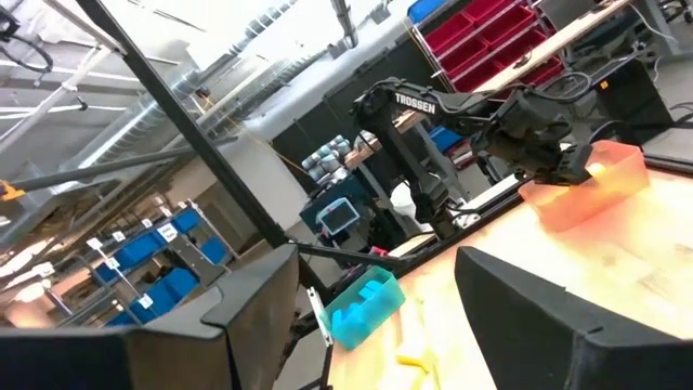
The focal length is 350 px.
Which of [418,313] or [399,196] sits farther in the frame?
[399,196]

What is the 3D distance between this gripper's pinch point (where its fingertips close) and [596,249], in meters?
0.577

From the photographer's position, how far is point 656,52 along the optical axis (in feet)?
10.397

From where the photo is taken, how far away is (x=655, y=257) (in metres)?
0.463

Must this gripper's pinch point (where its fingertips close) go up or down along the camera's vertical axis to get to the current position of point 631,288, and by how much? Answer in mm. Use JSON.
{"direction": "down", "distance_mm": 100}

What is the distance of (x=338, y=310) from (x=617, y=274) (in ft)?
1.818

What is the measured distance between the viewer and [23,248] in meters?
4.236

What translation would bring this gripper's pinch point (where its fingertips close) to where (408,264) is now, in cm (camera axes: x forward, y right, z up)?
(76.3, 14.1, -15.2)

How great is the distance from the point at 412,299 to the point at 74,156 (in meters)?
4.840

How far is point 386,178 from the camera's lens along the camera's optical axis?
2991 mm

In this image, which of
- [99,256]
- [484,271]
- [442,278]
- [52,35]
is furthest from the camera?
[99,256]

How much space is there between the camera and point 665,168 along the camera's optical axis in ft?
1.949

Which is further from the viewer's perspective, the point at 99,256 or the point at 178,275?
the point at 178,275

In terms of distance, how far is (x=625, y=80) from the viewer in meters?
2.202

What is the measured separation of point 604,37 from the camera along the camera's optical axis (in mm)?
3305

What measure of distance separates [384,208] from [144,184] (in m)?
3.760

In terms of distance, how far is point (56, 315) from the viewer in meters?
3.068

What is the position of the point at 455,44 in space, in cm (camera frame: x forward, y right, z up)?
(399.6, 123.3, 174.0)

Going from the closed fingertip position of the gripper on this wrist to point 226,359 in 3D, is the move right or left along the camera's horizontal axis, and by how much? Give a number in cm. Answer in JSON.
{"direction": "left", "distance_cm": 3.0}

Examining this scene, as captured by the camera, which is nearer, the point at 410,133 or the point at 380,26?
the point at 410,133

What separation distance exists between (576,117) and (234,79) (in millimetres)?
3954

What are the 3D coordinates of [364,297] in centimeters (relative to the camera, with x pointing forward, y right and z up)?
(81.8, 3.9, -23.6)

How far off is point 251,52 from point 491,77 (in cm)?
285.4

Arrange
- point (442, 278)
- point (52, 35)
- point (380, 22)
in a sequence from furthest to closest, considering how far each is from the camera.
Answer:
point (380, 22) > point (52, 35) > point (442, 278)

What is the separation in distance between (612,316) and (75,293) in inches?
163.18

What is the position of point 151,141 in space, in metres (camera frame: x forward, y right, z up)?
(4.520, -2.560, 0.717)

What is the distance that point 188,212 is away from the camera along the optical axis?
437.9 cm
